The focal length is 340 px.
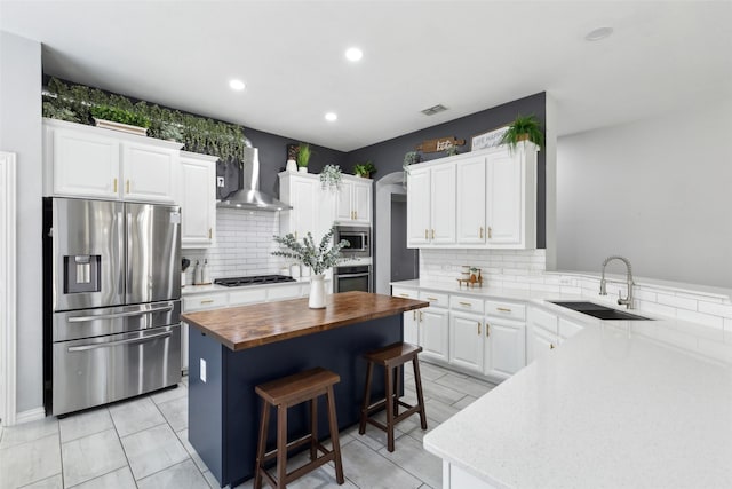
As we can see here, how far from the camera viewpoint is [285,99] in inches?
151

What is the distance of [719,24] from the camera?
2.49 m

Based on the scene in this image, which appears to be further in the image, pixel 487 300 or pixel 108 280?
pixel 487 300

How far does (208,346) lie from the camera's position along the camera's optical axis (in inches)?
82.0

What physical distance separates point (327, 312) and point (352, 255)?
9.93 feet

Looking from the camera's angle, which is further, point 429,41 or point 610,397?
point 429,41

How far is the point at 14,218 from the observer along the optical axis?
260cm

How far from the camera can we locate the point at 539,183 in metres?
3.68

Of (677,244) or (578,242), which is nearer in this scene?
(677,244)

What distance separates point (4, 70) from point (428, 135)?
4.23 m

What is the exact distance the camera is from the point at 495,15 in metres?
2.43

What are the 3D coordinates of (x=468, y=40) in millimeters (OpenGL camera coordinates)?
(817, 1625, -2729)

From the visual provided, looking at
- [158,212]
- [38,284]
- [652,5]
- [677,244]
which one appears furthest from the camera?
[677,244]

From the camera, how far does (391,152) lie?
5328 millimetres

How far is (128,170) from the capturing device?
3.27 meters

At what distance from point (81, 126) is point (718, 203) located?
655cm

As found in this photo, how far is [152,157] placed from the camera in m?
3.42

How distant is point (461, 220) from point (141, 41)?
137 inches

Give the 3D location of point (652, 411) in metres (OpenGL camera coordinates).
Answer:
(0.84, -0.49, -1.01)

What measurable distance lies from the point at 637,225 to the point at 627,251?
1.20ft

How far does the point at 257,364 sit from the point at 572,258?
4.96 metres

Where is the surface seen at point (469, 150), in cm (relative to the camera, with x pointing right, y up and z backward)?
(129, 117, -427)

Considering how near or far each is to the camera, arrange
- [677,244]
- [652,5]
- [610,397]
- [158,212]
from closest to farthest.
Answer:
1. [610,397]
2. [652,5]
3. [158,212]
4. [677,244]
